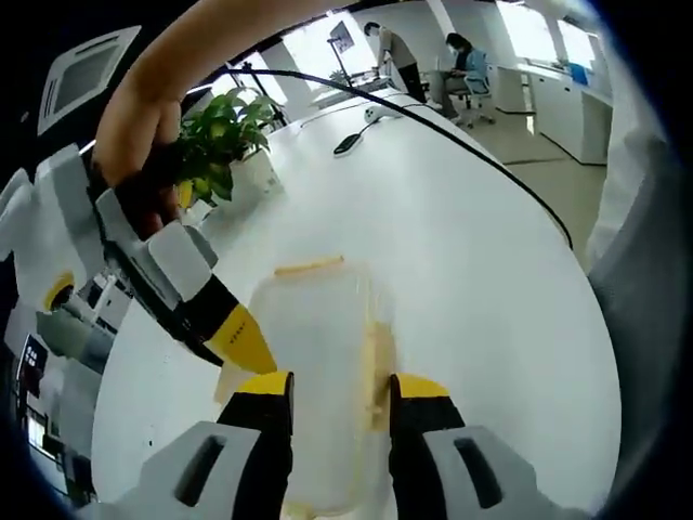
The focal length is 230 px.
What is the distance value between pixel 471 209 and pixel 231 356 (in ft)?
0.939

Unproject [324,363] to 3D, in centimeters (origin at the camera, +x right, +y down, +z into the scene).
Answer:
(-1.5, 8.8, 20.1)

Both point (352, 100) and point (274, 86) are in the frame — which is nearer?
point (352, 100)

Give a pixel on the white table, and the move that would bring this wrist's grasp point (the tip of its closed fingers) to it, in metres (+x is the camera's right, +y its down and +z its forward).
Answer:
(487, 238), offset (0.162, -0.083, 0.086)

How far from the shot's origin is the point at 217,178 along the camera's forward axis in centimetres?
40.6

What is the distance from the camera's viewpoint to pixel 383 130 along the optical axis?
1.763 ft

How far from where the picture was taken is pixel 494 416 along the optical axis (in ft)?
0.370

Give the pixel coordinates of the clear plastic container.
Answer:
(319, 325)

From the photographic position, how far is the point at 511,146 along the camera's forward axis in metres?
1.483

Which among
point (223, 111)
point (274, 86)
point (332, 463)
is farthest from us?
point (274, 86)

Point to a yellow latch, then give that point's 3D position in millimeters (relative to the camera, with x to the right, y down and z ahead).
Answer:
(311, 265), at (-38, -4, 293)

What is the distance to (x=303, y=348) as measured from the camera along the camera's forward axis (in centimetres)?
22.0

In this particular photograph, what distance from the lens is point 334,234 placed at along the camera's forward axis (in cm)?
31.8

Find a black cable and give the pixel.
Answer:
[434,126]

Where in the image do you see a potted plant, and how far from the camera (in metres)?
(216, 125), 0.356 metres

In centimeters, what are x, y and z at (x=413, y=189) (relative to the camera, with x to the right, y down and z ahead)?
(10.8, -11.9, 31.4)

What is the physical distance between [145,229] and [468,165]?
1.354 ft

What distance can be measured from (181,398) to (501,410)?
1.250 feet

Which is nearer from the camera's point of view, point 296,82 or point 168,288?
point 168,288

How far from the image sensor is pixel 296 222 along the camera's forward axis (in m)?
0.382

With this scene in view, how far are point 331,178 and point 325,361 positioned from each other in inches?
14.36

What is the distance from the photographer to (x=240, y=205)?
52.3 cm
